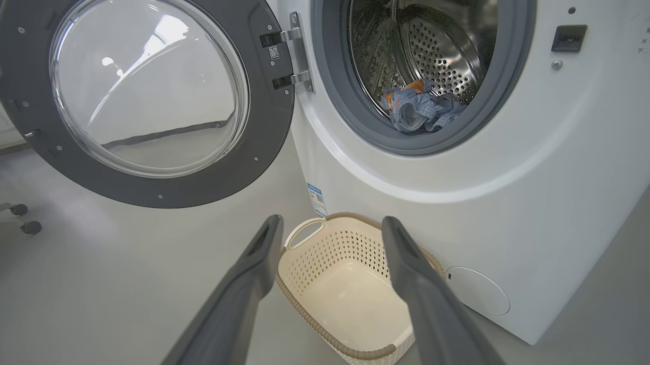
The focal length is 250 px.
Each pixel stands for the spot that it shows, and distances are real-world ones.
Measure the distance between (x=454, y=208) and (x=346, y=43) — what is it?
1.099 feet

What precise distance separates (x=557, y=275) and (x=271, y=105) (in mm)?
493

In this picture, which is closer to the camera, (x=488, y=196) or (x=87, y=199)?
(x=488, y=196)

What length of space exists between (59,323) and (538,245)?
3.275 ft

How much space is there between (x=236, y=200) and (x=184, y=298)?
0.382 m

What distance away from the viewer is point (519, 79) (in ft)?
0.788

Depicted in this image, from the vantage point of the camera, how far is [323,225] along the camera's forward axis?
21.29 inches

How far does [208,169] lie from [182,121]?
0.106 m

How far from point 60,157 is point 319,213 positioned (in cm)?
55.5

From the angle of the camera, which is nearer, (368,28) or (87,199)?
(368,28)

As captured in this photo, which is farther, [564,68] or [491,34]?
[491,34]

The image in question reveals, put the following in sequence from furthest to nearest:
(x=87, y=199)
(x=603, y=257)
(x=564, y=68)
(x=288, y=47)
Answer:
(x=87, y=199), (x=288, y=47), (x=603, y=257), (x=564, y=68)

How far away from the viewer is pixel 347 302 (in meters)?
0.514

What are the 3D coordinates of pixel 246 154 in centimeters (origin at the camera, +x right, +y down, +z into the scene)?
(-16.1, -5.9, 49.3)

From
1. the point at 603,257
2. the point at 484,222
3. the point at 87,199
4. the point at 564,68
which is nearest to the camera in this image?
the point at 564,68

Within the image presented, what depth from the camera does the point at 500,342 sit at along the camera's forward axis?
39.6 cm

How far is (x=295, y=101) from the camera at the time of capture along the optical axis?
0.521m

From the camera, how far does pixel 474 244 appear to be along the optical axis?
14.17 inches

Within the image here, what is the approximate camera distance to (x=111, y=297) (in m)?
0.620

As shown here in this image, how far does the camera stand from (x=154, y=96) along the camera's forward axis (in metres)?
0.368

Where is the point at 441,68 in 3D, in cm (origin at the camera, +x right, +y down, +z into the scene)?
(27.0, -27.3, 57.5)

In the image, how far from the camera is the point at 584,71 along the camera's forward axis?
0.650 feet

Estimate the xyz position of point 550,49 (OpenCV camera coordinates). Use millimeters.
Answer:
(199, -120, 210)
